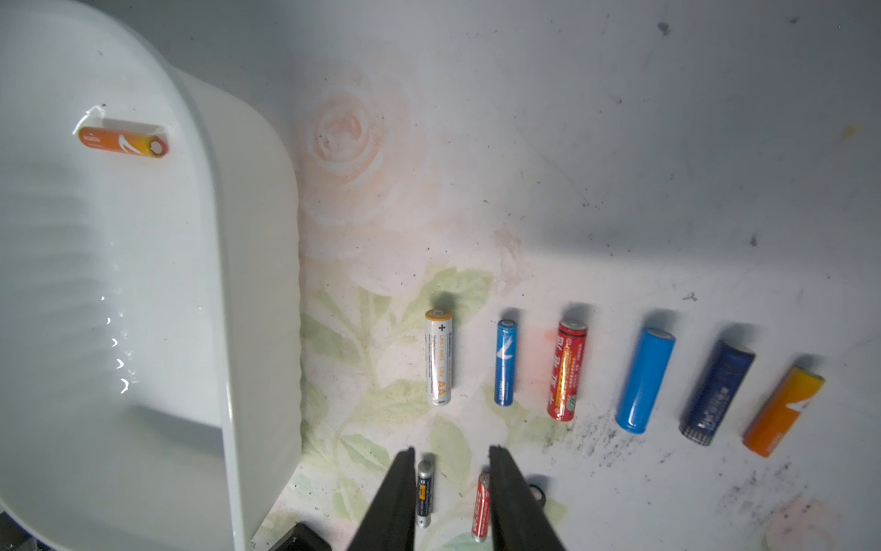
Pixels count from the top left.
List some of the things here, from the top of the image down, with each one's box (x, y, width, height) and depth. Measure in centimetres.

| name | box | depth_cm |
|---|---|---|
| orange battery | [78, 127, 90, 30] | 16.2 |
| white battery | [425, 309, 28, 96] | 15.7 |
| red battery | [547, 319, 40, 103] | 14.8 |
| blue battery | [494, 320, 23, 86] | 15.6 |
| blue battery | [616, 328, 59, 106] | 14.2 |
| dark blue battery | [680, 341, 75, 105] | 13.9 |
| orange battery | [743, 365, 82, 93] | 14.1 |
| dark blue battery | [416, 460, 18, 68] | 19.1 |

